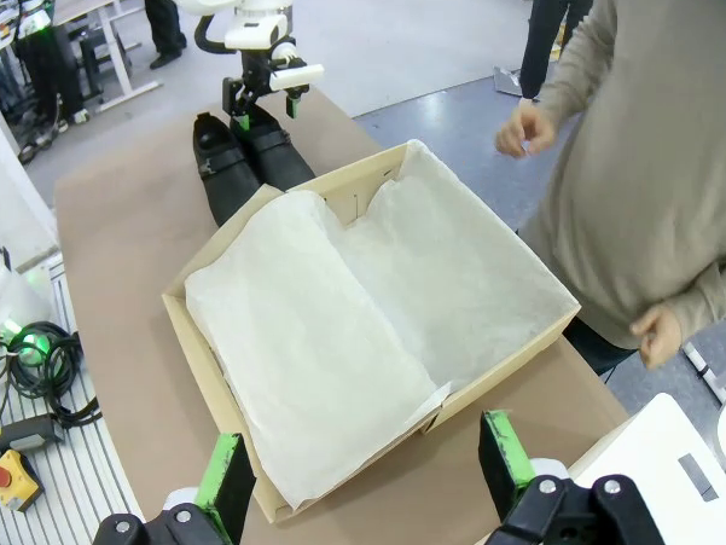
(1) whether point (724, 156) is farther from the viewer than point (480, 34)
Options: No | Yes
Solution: No
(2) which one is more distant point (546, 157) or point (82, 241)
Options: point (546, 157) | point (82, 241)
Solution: point (546, 157)
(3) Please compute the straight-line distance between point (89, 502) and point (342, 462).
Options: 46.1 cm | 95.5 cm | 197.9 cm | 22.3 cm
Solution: 46.1 cm
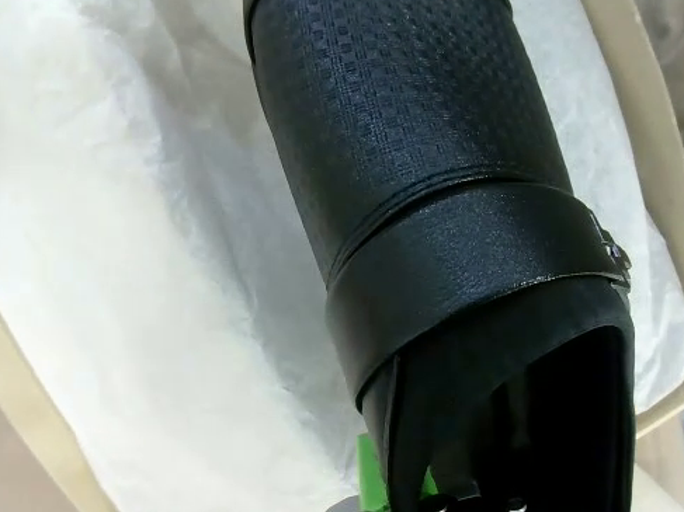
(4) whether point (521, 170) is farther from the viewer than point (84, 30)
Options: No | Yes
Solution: No
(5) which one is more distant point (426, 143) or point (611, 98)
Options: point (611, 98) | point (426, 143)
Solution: point (611, 98)
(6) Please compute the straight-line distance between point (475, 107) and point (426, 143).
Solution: 1.5 cm
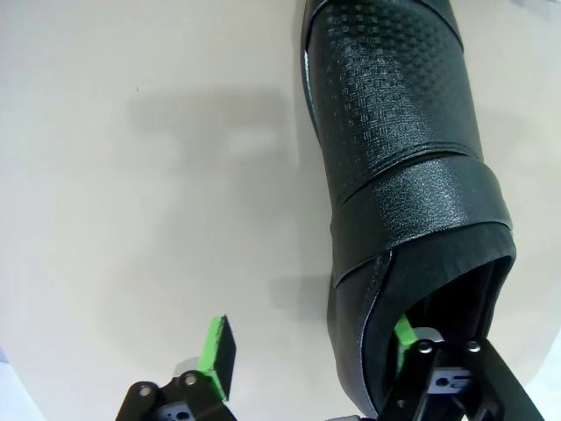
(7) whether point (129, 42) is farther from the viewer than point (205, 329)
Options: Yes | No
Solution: No
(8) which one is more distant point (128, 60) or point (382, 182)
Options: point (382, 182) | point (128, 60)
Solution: point (128, 60)
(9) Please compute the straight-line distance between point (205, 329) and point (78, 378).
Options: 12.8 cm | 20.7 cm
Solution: 12.8 cm
